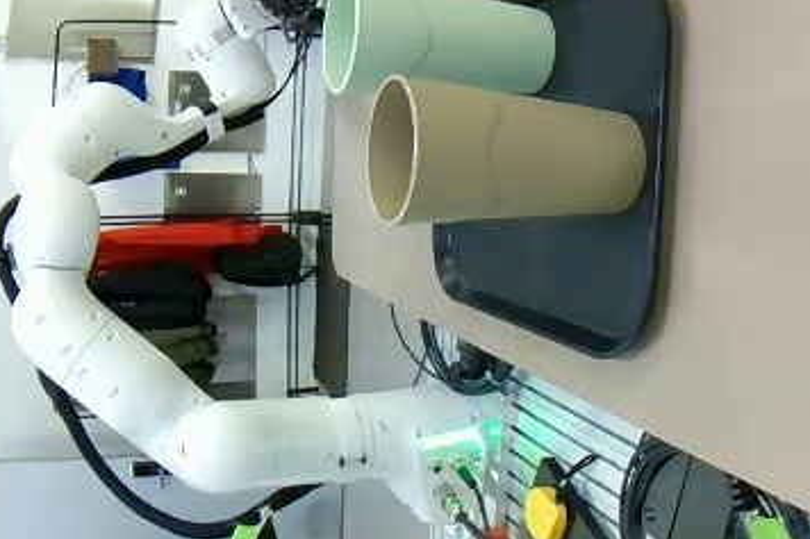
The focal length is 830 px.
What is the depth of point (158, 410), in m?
0.881
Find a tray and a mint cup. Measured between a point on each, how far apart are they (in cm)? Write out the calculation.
Tray: at (608, 289), depth ≈ 54.6 cm
Mint cup: at (437, 32), depth ≈ 53.9 cm
Gap across the image ≈ 20.9 cm
Depth gap = 54.6 − 53.9 = 0.7 cm
Total distance = √(gap across the image² + depth gap²) = √(20.9² + 0.7²) = 20.9 cm
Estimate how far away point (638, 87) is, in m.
0.503
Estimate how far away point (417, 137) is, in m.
0.423
